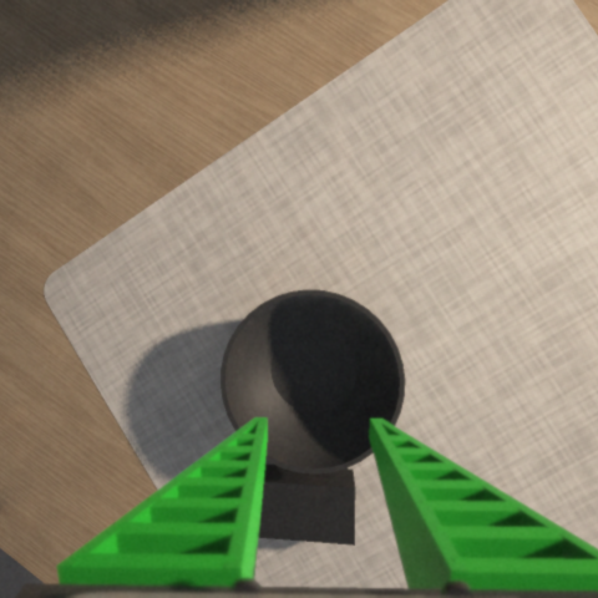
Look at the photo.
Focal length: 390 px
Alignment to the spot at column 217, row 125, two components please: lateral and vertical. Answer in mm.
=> Move 61 mm to the left and 132 mm up to align with the spot at column 217, row 125.
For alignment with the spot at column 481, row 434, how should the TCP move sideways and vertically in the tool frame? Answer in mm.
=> It needs 112 mm to the right and 64 mm down.
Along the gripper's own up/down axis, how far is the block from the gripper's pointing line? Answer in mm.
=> Nudge it 99 mm down.
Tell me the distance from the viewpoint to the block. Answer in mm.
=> Around 235 mm.
